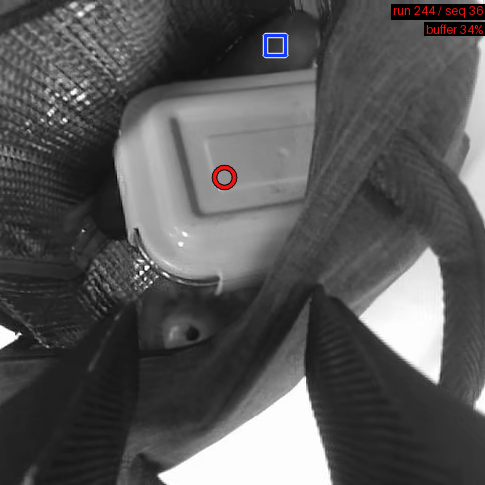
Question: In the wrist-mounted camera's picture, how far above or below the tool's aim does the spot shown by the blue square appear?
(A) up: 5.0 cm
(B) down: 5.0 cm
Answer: A

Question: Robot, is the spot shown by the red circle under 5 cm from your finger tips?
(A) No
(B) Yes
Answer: A

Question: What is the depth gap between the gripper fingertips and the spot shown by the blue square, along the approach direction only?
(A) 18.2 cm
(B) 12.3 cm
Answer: A

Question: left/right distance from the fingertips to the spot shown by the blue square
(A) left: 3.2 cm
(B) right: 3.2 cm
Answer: B

